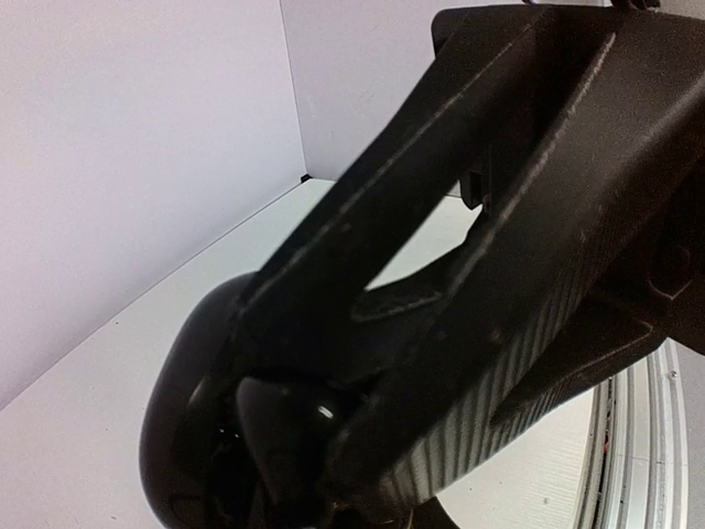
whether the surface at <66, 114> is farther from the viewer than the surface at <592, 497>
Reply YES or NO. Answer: YES
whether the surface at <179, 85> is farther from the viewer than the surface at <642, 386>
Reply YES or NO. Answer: YES
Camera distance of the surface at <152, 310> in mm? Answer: 577 mm
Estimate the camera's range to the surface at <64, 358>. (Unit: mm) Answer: 488 mm
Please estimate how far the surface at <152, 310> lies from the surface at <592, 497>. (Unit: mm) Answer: 660 mm
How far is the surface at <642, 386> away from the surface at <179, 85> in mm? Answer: 866 mm
